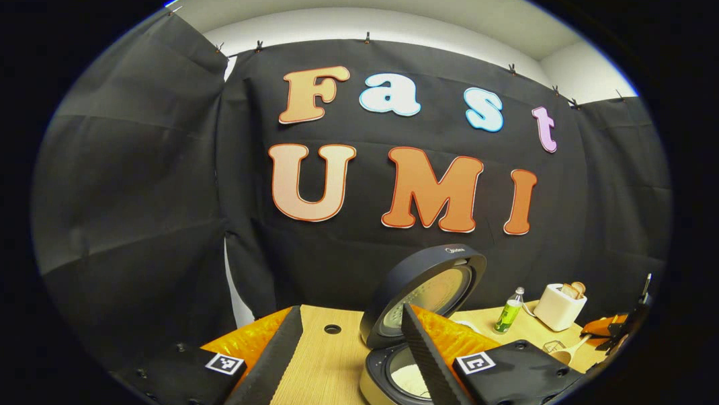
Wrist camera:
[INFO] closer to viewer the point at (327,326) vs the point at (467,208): the point at (327,326)
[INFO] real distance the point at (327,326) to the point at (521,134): 119.3 centimetres
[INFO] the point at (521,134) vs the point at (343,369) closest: the point at (343,369)
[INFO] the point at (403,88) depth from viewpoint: 74.9 centimetres
